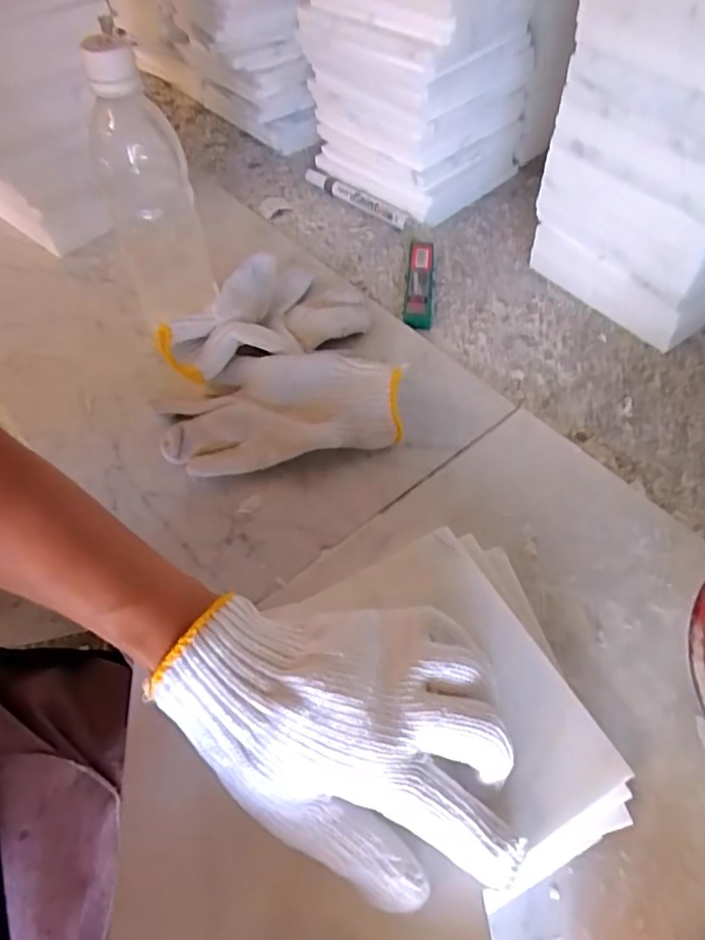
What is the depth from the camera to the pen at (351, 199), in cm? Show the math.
Edge pixels: (306, 172), (406, 224)
Physical size parallel to the image plane ≈ 12.0 cm
Size in pixels = √((406 − 306)² + (224 − 172)²) = 113 px
Focal length ≈ 600 px
Distance = focal length × physical size ÷ size in pixels = 600 × 12.0 ÷ 113 = 63.7 cm
